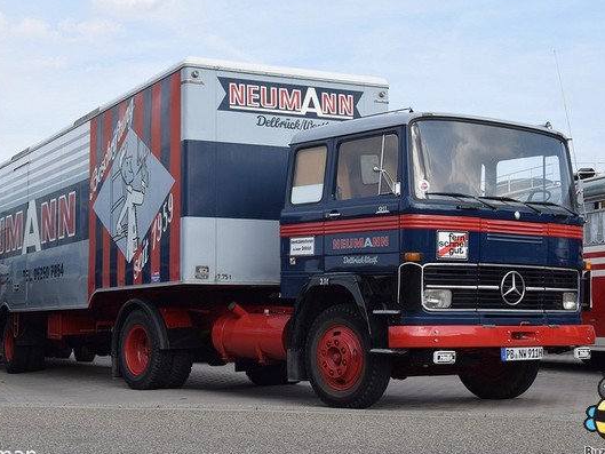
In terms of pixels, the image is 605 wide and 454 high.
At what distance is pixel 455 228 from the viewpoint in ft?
34.4

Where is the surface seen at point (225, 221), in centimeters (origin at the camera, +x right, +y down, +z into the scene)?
(-87, -7, 1276)

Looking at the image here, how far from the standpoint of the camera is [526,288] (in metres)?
10.9

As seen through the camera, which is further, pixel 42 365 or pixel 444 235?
pixel 42 365

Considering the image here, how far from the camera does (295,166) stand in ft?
39.3

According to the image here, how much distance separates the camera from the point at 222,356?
43.9 ft

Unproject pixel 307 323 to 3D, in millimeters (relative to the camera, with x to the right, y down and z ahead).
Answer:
(47, 995, 11606)

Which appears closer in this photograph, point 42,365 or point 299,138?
point 299,138

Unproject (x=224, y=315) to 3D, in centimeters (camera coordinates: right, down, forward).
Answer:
(-93, 105, 1333)

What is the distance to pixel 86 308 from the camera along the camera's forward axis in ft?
51.1

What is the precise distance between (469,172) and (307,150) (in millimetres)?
1862

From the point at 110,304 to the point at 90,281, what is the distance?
1.51ft

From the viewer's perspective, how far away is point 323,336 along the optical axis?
11242mm

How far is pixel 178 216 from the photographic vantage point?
500 inches

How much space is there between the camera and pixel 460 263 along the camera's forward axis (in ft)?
34.4

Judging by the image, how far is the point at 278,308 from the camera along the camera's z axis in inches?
505

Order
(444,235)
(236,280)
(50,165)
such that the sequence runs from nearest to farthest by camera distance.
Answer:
(444,235) → (236,280) → (50,165)

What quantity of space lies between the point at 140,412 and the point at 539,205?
4.41 metres

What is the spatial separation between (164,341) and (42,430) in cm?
432

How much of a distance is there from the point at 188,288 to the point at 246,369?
2223 mm

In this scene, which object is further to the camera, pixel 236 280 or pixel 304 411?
pixel 236 280

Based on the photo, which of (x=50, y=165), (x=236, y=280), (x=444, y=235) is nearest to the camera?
(x=444, y=235)

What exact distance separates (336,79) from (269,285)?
103 inches
